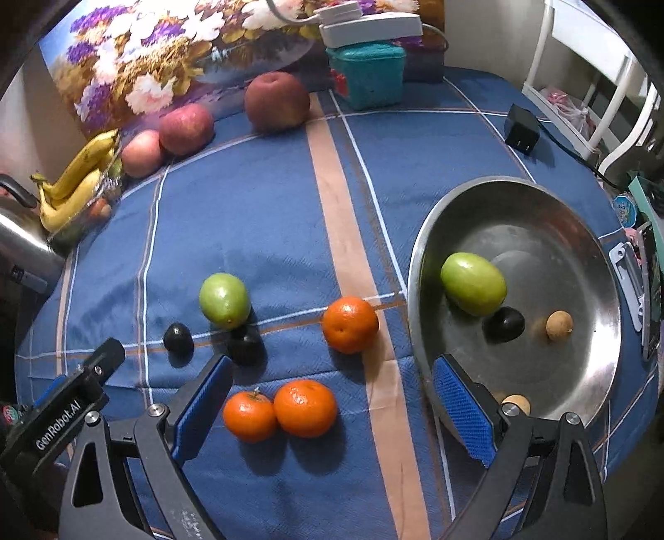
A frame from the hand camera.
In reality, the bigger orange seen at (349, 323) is 1.4in wide.
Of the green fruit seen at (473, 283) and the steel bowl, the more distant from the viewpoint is the steel bowl.
